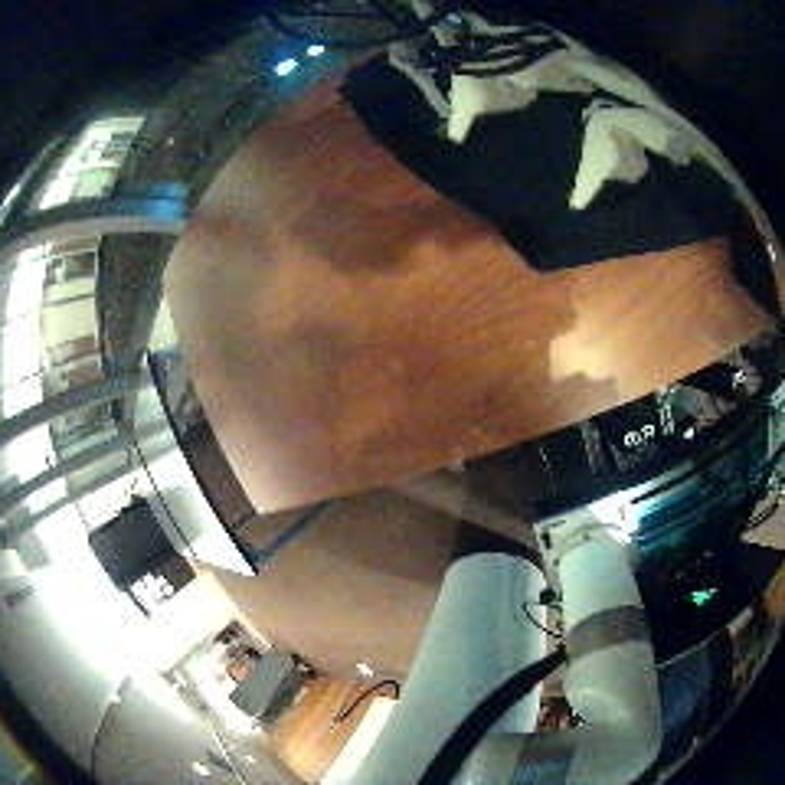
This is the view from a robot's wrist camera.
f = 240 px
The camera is 0.229 m above the tabletop.
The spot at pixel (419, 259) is 0.000 m above the tabletop.
